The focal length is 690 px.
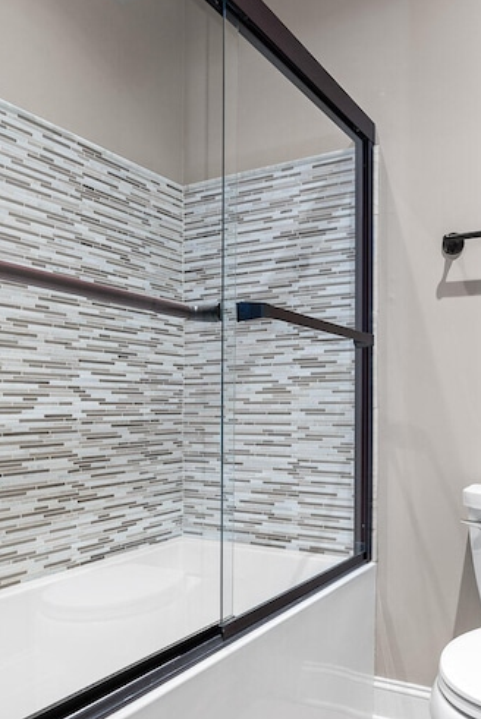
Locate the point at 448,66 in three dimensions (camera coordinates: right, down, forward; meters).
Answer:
(0.59, -0.82, 1.96)

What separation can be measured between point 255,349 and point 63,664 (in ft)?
2.46

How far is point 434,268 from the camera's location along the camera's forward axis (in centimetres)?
195

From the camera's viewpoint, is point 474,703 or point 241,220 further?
point 241,220

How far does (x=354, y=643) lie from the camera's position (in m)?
1.85

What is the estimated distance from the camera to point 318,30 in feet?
7.27

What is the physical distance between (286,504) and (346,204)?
34.5 inches

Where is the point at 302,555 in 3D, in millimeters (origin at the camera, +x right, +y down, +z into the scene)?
(162, 504, 1744)

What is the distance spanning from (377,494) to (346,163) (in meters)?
0.97

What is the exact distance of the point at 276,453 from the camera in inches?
68.3

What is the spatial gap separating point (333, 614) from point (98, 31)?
1434mm

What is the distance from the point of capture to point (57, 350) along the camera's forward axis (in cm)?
149

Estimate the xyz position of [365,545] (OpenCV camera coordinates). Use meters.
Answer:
(0.37, 0.55, 1.98)

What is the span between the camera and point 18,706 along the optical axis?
1.02 metres

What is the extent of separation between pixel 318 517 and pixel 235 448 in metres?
0.46

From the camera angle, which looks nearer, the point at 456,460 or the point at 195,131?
the point at 195,131

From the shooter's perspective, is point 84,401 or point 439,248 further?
point 439,248

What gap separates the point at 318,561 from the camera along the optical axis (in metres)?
1.79

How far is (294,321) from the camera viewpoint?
67.8 inches

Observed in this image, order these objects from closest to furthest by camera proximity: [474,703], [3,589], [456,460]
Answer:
[474,703] < [3,589] < [456,460]

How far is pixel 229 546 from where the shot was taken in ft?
4.81

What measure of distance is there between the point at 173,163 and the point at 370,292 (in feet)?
2.46

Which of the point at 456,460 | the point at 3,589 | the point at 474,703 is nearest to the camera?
the point at 474,703
